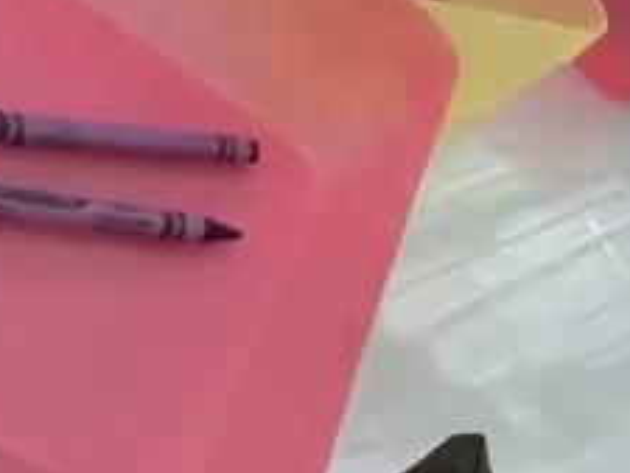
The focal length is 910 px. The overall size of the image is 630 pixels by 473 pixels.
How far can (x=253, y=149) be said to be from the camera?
1.010 feet

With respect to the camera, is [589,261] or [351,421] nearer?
[351,421]

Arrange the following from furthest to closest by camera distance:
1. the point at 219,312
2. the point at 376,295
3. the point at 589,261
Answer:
the point at 589,261 → the point at 219,312 → the point at 376,295

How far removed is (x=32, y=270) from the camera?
253 mm

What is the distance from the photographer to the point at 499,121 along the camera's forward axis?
0.416m

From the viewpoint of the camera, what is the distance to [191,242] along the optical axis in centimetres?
28.2

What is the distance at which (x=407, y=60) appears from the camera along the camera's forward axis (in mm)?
298

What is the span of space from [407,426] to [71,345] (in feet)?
0.336

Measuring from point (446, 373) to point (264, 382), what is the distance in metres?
0.086

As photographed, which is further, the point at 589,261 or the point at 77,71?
the point at 589,261

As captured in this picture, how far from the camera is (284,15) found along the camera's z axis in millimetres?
305

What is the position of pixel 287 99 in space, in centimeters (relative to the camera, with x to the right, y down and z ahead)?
(-0.8, -4.6, 32.4)

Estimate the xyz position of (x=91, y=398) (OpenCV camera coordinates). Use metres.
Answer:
(-0.053, 0.040, 0.240)

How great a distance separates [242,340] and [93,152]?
0.067m

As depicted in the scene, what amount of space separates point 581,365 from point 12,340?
209 mm

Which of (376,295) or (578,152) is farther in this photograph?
(578,152)

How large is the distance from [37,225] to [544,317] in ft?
0.621

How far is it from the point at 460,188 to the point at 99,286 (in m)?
0.164

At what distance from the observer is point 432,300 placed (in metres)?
0.326

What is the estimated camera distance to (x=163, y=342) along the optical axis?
25.9 centimetres

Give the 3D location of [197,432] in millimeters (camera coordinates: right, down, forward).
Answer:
(-30, 51, 248)

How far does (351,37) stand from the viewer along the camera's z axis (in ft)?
0.994

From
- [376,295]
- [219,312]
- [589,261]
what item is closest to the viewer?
[376,295]
